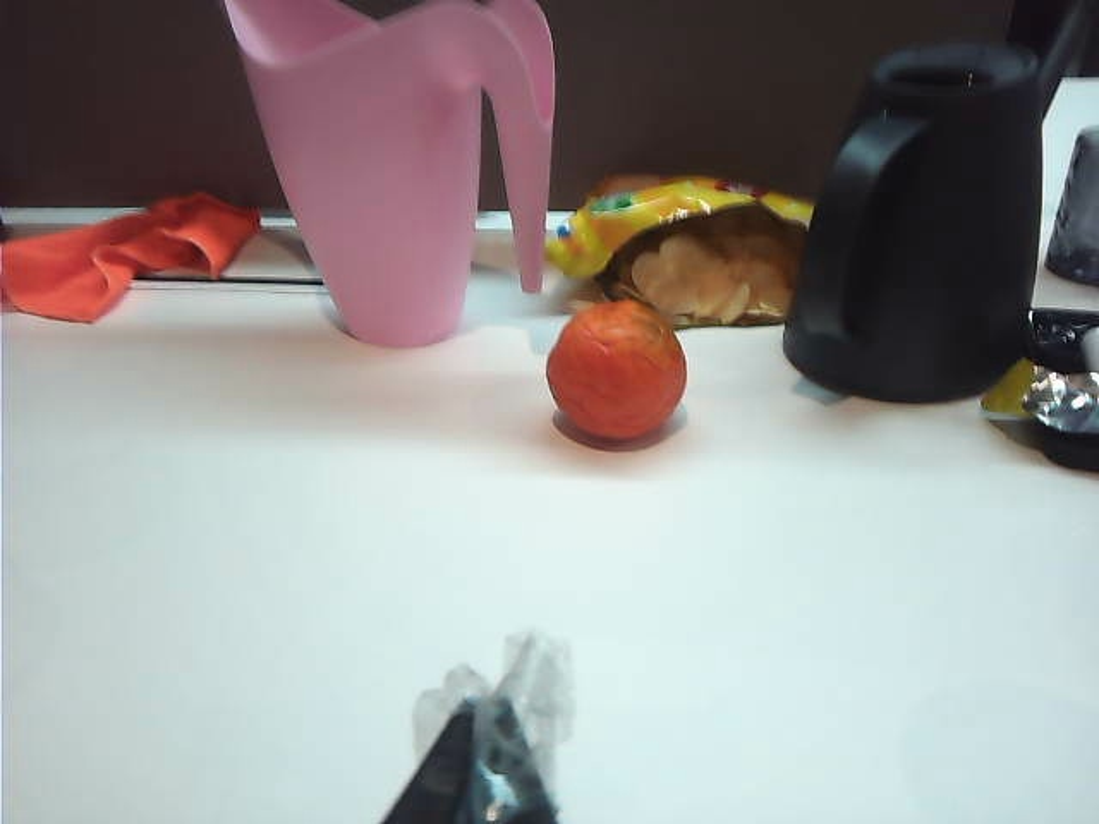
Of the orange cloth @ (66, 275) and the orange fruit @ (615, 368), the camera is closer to the orange fruit.
